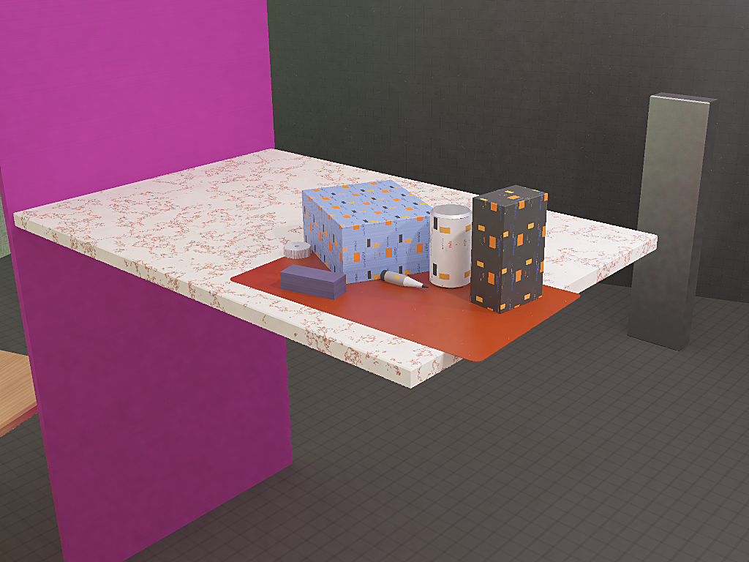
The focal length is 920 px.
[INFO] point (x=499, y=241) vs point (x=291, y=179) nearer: point (x=499, y=241)
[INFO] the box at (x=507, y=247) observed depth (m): 1.3
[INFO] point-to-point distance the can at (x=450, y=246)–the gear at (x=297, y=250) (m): 0.3
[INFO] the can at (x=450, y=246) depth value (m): 1.4
